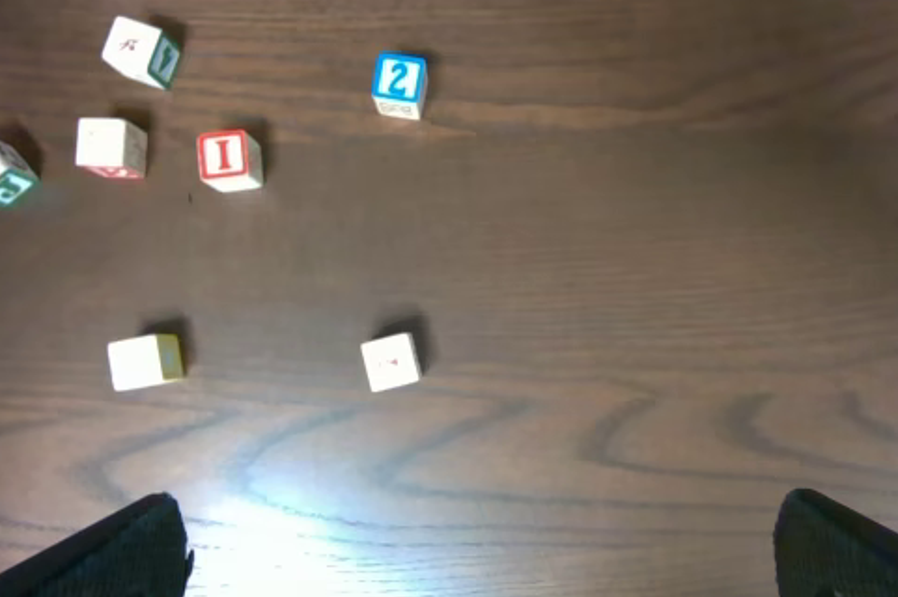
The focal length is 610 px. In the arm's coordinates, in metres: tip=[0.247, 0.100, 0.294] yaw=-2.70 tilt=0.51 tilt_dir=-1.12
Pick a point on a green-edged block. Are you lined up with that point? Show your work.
Green-edged block: pixel (10, 187)
Where the gripper would land: (475, 408)
Offset right in the picture ≈ -0.306 m
Offset up in the picture ≈ 0.144 m
Picture right, in the arm's axes = (cos(yaw), sin(yaw)) = (cos(-2.70), sin(-2.70)) = (-0.904, -0.427)
Picture up, in the arm's axes = (-sin(yaw), cos(yaw)) = (0.427, -0.904)
Move = offset right × picture right + offset up × picture up = -0.306 × (-0.904, -0.427) + 0.144 × (0.427, -0.904) = (0.338, 0.000) m
New position = tip + move = (0.247, 0.100) + (0.338, 0.000) = (0.585, 0.100) m
Distance to move = √(0.338² + 0.000²) = 0.338 m
Lined up (within 0.02 m)? 0.338 ≥ 0.02, so no
